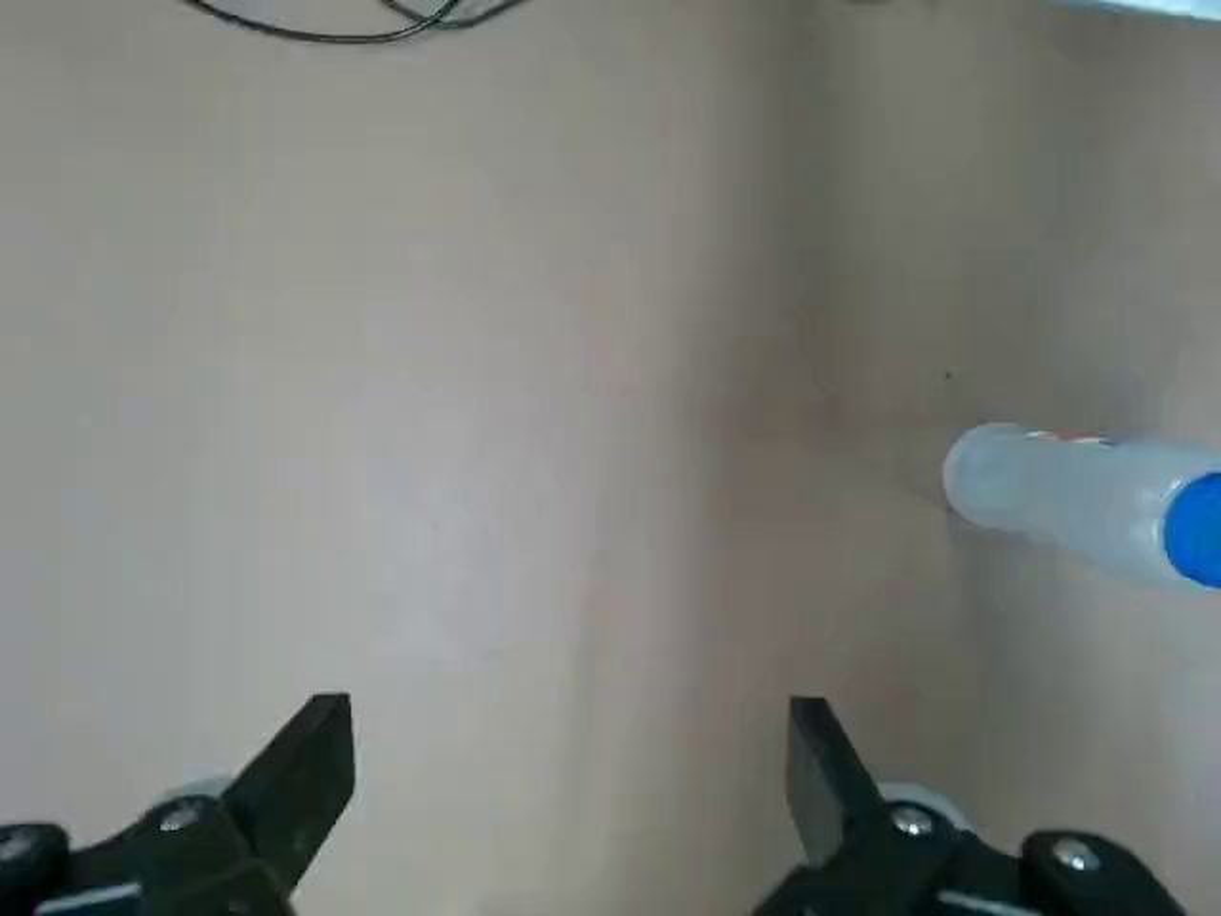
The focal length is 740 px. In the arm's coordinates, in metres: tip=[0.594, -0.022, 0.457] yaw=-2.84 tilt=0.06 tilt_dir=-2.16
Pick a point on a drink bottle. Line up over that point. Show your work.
Drink bottle: pixel (1088, 500)
Going straight down, the gripper lands at: (588, 479)
Offset right in the picture ~ 0.302 m
Offset up in the picture ~ 0.004 m
Picture right, in the arm's axes = (cos(yaw), sin(yaw)) = (cos(-2.84), sin(-2.84)) = (-0.955, -0.297)
Picture up, in the arm's axes = (-sin(yaw), cos(yaw)) = (0.297, -0.955)
Move = offset right * picture right + offset up * picture up = 0.302 * (-0.955, -0.297) + 0.004 * (0.297, -0.955) = (-0.287, -0.094) m
Target = tip + move = (0.594, -0.022) + (-0.287, -0.094) = (0.307, -0.116) m
Length of the move = sqrt((-0.287)**2 + (-0.094)**2) = 0.302 m
Lined up before moving (within 0.02 m)? 0.302 >= 0.02, so no
